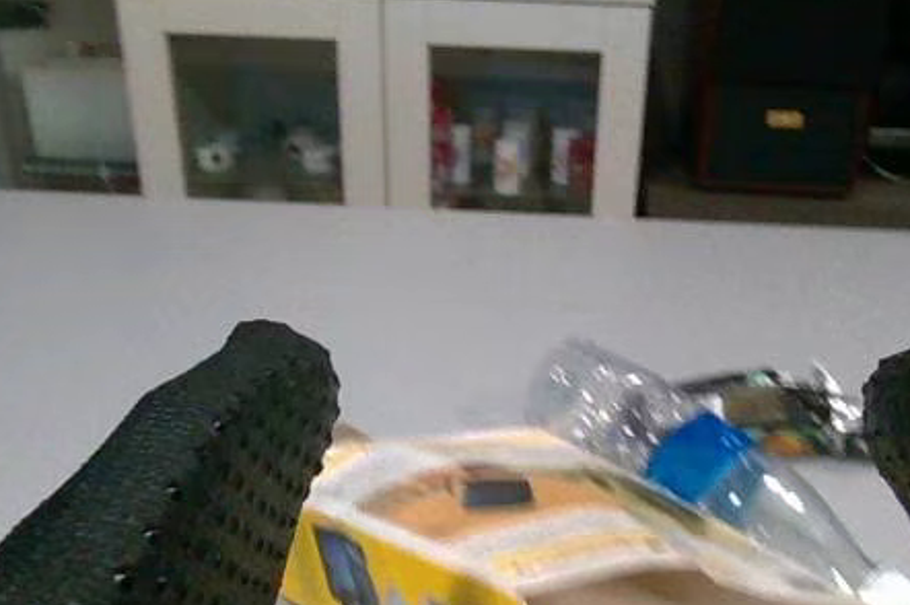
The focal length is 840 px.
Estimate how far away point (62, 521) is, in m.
0.061
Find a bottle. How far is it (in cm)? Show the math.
Pixel: (602, 402)
Edges: (541, 369), (855, 542)
Size in the image = √((855 - 541)² + (542 - 369)²) = 359 px
True size ≈ 12.6 cm
Distance = focal length × true size / size in the image = 840 × 12.6 / 359 = 29.5 cm
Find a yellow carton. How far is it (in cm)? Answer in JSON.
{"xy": [519, 573], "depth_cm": 16.1}
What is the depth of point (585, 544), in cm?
17.2
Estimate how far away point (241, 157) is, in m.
1.184
